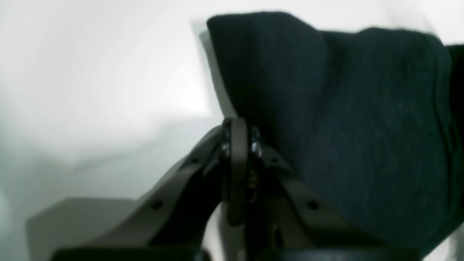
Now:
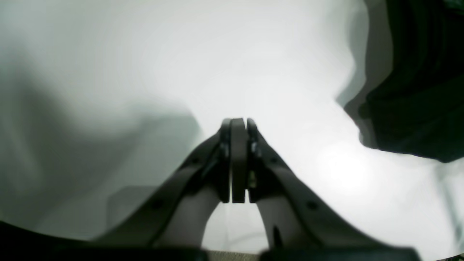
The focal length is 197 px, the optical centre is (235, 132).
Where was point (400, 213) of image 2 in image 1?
out of view
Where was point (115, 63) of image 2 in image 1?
out of view
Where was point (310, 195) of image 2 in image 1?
on the gripper
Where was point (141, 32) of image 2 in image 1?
out of view
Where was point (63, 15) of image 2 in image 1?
out of view
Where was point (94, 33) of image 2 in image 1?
out of view
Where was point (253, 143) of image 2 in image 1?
on the gripper
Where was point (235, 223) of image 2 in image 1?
out of view
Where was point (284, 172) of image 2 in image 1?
on the gripper
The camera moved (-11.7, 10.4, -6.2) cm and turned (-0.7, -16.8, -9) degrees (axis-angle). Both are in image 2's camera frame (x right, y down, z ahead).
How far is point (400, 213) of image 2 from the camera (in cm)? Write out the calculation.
In image 1: out of view, so can't triangulate
Depth ≈ 16.4 cm
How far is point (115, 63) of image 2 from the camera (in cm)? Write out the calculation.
In image 1: out of view, so can't triangulate
Depth ≈ 16.2 cm
